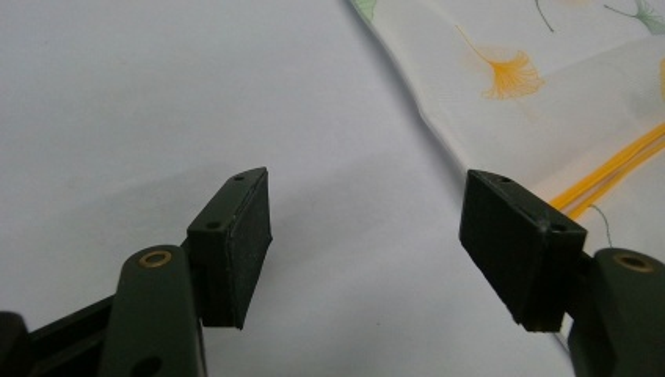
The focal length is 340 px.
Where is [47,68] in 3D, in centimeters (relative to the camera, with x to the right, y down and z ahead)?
(-12.0, -5.1, 14.2)

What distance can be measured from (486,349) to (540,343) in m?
0.026

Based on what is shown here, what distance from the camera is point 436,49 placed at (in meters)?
0.198

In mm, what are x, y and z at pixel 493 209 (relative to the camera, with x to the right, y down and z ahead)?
(41, 5, 87)

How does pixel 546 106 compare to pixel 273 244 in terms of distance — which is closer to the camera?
pixel 273 244

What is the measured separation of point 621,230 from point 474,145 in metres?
0.092

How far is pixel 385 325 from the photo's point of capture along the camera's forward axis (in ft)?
0.449

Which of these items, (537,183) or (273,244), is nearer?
(273,244)

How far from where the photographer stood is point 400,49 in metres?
0.191

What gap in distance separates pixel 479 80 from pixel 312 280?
14.9 centimetres

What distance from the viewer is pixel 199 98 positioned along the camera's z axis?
0.153 metres

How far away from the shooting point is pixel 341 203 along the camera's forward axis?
0.493ft

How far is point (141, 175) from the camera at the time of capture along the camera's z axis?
0.445ft

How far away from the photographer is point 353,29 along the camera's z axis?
0.617ft

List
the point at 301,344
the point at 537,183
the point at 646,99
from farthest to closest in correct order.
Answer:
the point at 646,99
the point at 537,183
the point at 301,344

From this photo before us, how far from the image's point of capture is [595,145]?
0.654ft

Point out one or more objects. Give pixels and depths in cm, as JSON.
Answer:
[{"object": "bag", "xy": [549, 95], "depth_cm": 20.6}]

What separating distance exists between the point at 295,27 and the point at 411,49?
6.6 cm
